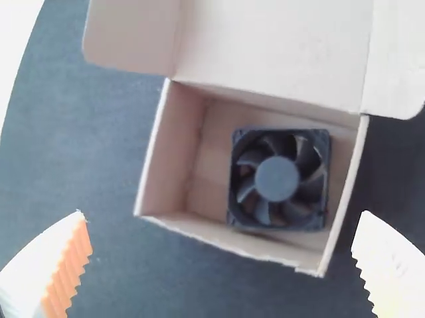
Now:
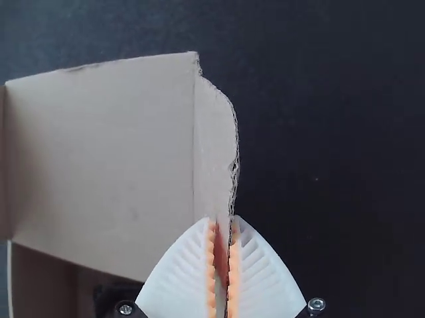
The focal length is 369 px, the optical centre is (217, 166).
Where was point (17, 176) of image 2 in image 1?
[193, 25]
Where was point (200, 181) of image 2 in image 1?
[373, 40]
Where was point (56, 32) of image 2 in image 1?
out of view
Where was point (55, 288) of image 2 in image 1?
[186, 136]
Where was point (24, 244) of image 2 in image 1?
[188, 83]
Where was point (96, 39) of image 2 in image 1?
out of view
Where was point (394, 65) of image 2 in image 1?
out of view
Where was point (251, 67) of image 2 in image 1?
out of view
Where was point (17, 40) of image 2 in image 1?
out of view
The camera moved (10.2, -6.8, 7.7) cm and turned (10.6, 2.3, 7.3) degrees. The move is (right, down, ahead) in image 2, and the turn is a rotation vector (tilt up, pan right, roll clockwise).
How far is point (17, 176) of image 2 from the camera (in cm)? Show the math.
Same point in image 1: (193, 25)
Lens distortion: too large to triangulate
Depth by eye ≈ 22.9 cm
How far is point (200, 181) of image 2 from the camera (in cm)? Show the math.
Same point in image 1: (373, 40)
Lens distortion: too large to triangulate
Depth by eye ≈ 16.9 cm
